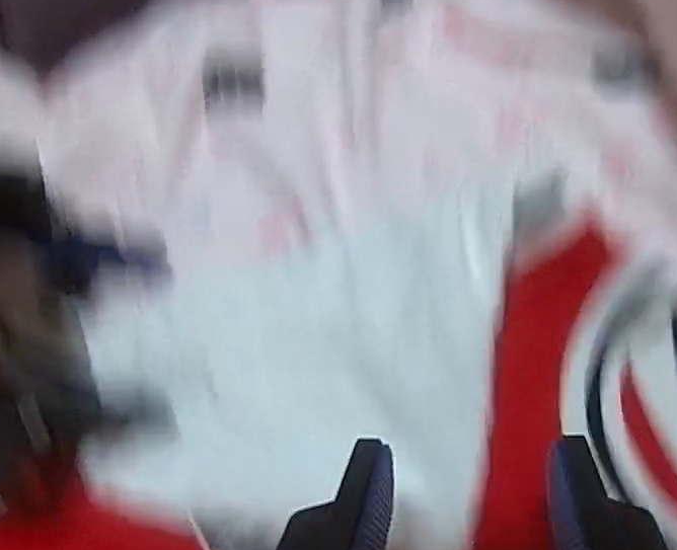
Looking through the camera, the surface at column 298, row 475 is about 17.4 centimetres away.
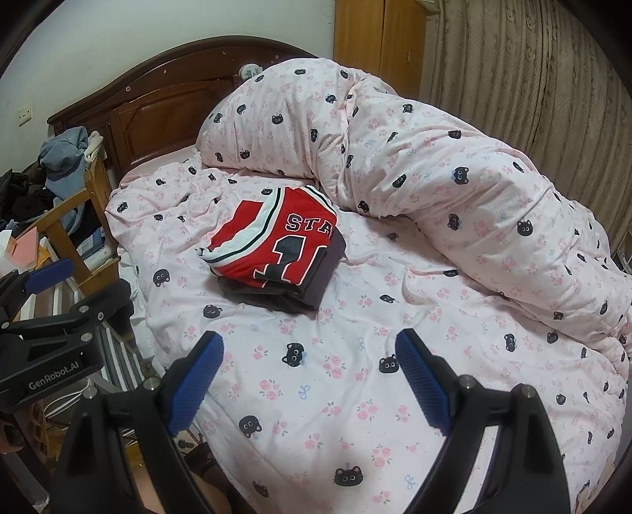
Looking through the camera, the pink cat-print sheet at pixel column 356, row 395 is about 25.4 centimetres away.
